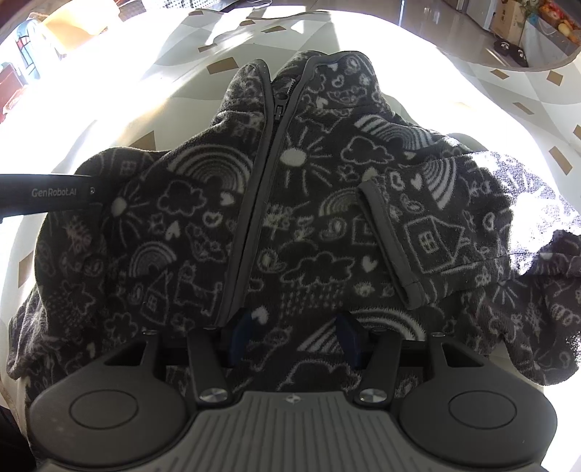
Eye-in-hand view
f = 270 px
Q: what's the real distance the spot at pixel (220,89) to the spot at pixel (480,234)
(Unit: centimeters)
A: Just about 31.8 centimeters.
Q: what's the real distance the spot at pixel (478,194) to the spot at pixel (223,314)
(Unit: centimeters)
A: Just about 19.9 centimeters.
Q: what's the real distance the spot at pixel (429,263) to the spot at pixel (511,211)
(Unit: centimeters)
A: Just about 8.6 centimeters.
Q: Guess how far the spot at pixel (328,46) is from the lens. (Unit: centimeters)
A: Roughly 31.6 centimeters from the viewpoint.
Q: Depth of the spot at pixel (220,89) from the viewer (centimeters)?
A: Somewhere near 28.3 centimeters.
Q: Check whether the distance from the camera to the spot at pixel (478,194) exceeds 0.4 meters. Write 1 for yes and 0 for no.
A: 0
